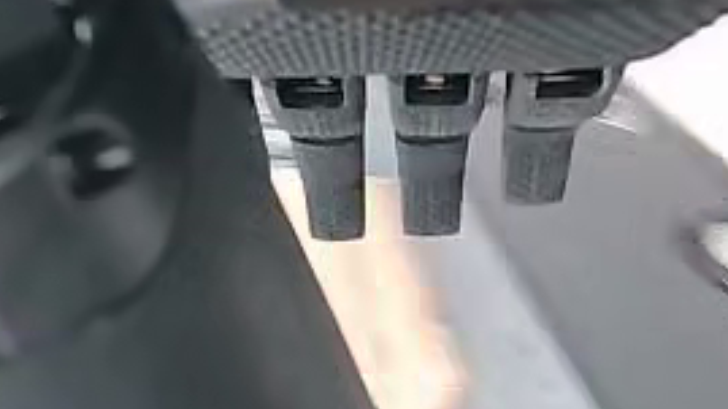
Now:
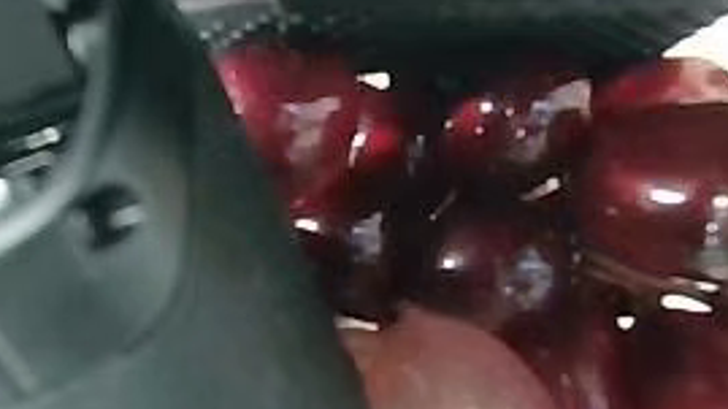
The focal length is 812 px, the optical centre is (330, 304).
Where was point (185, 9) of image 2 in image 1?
on the gripper
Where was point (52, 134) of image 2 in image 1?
moved
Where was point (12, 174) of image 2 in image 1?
moved
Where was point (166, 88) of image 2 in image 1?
on the gripper
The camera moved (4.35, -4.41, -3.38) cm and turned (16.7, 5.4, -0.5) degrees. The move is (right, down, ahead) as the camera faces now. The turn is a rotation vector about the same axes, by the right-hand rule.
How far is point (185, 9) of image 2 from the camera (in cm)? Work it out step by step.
In image 1: it moves with the camera, so can't triangulate
Depth ≈ 6.3 cm
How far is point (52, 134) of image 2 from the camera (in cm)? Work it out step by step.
In image 1: it moved, so can't triangulate
Depth ≈ 5.4 cm
